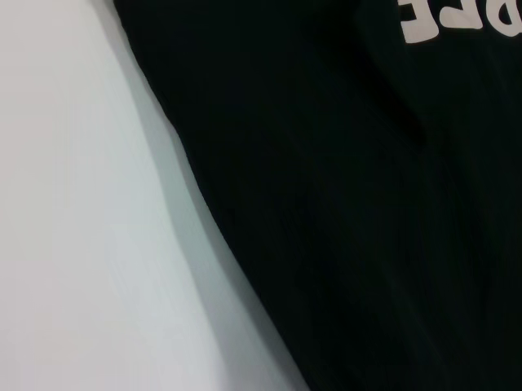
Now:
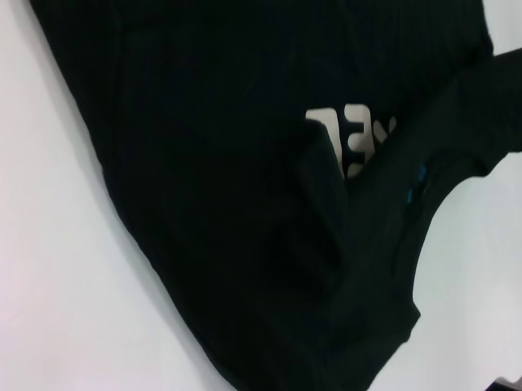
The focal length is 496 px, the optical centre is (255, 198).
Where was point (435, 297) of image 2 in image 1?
out of view
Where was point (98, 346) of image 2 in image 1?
out of view
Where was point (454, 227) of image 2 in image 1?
out of view
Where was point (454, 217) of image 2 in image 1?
out of view
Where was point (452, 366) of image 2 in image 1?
out of view
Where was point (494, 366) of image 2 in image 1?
out of view
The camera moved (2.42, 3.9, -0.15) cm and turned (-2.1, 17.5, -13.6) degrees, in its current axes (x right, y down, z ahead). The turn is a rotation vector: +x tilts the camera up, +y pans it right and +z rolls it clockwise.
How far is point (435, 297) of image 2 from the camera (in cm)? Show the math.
Match in image 1: out of view, so can't triangulate
Estimated depth ≈ 41.5 cm
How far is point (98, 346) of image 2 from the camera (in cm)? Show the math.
Match in image 1: out of view, so can't triangulate
Estimated depth ≈ 21.2 cm
